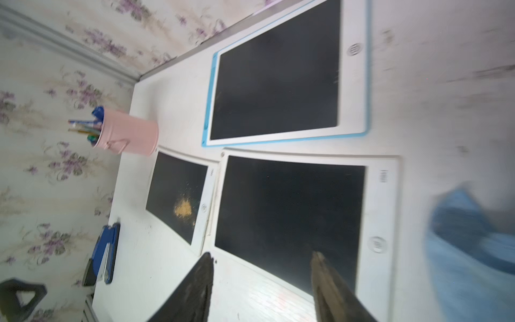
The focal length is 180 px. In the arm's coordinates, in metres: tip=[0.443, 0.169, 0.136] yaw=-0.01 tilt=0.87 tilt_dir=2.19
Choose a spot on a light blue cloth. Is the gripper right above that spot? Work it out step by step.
Light blue cloth: at (471, 254)
Where the gripper would land: (325, 231)
Offset right in the picture: about 0.107 m
Offset up in the picture: about -0.006 m
Picture right, in the arm's axes = (cos(yaw), sin(yaw)) = (cos(-0.01), sin(-0.01)) = (1.000, -0.010)
Picture up, in the arm's axes = (-sin(yaw), cos(yaw)) = (0.010, 1.000)
Move = offset right * picture right + offset up * picture up = 0.107 * (1.000, -0.010) + (-0.006) * (0.010, 1.000) = (0.107, -0.007) m
Target = tip + move = (0.443, 0.169) + (0.107, -0.007) = (0.550, 0.162) m
Length of the move = sqrt(0.107^2 + (-0.007)^2) = 0.107 m
Lined up (within 0.02 m)? 0.107 >= 0.02, so no
